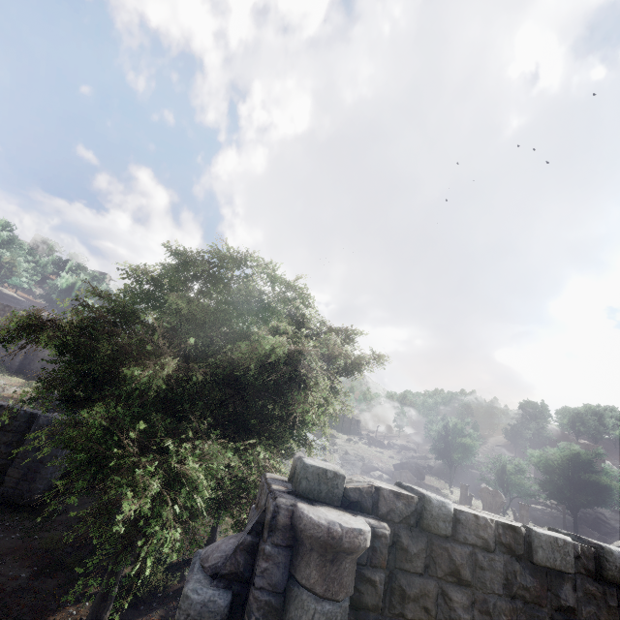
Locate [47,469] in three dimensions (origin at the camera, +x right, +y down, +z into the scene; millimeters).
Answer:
(-10329, 6281, 12219)

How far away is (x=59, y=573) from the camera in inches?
359

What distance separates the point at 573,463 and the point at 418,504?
59064 millimetres

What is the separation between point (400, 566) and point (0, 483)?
16.0 metres

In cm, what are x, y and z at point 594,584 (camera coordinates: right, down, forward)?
(348, 336, 380)

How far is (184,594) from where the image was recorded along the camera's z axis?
9.54ft

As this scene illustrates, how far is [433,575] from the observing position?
3.47 meters

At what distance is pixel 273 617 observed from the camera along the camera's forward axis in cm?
283

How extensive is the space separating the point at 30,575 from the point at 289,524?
11.0m

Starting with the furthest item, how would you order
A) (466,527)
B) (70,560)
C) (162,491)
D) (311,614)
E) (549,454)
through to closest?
(549,454) > (70,560) > (162,491) > (466,527) > (311,614)

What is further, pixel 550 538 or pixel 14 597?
pixel 14 597

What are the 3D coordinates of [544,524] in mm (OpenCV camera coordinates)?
(37109, 33896, 48969)

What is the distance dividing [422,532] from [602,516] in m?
69.5

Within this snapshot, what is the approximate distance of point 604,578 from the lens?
12.5 ft

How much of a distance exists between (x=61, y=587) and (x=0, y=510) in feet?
15.9

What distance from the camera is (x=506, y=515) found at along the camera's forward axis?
4762 centimetres

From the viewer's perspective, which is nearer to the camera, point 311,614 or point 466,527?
point 311,614

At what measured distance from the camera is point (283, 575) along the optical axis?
2.94 meters

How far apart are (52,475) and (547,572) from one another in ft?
53.7

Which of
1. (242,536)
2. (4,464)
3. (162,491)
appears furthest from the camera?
(4,464)

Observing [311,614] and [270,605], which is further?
[270,605]

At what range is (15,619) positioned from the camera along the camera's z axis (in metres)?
7.54

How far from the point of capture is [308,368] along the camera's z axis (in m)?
6.59
